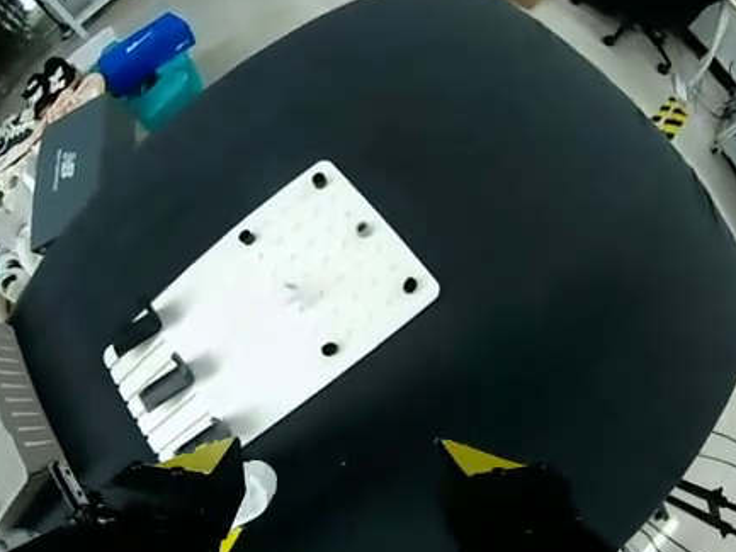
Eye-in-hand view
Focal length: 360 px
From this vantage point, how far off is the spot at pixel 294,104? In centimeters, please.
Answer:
It's roughly 34.2 centimeters from the lens.
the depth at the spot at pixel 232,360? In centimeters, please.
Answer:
That's 28.1 centimeters.
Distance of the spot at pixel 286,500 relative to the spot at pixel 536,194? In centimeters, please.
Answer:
Roughly 35.9 centimeters.
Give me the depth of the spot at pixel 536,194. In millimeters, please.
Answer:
It's 308 millimeters away.
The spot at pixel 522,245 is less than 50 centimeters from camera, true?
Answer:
yes
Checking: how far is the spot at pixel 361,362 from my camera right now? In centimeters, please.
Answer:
28.4 centimeters, roughly.
